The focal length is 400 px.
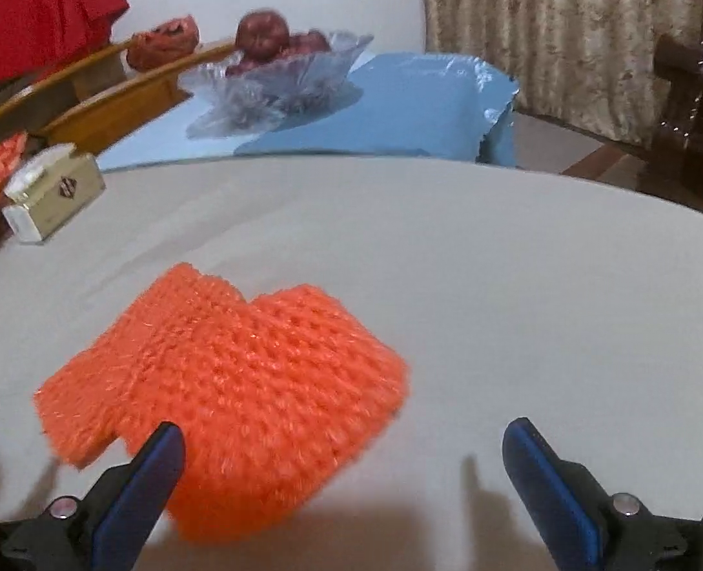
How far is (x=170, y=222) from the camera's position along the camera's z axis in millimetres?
317

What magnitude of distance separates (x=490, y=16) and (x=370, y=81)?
1706mm

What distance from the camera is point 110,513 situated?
63 millimetres

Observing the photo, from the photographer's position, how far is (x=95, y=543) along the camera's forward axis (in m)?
0.054

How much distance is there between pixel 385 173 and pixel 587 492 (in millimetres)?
288

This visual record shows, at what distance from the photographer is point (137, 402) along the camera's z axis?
0.431 ft

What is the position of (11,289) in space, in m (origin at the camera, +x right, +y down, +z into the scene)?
(-0.348, -0.003, 0.296)

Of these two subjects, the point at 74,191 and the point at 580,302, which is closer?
the point at 580,302

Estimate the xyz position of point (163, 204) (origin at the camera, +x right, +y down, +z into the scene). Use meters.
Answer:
(-0.181, -0.081, 0.349)

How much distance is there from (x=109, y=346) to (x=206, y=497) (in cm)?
12.2

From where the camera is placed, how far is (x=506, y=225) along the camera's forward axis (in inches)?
9.79

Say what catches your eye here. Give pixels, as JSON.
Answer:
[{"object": "foam nets", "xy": [239, 386]}]

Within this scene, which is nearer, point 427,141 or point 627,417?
point 627,417

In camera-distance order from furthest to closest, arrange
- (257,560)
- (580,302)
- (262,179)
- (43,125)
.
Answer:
(43,125)
(262,179)
(580,302)
(257,560)

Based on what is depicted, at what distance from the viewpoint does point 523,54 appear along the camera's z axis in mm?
1663

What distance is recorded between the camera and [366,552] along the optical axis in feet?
0.387

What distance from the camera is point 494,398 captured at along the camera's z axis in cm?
15.9

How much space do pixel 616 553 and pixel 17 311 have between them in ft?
1.356
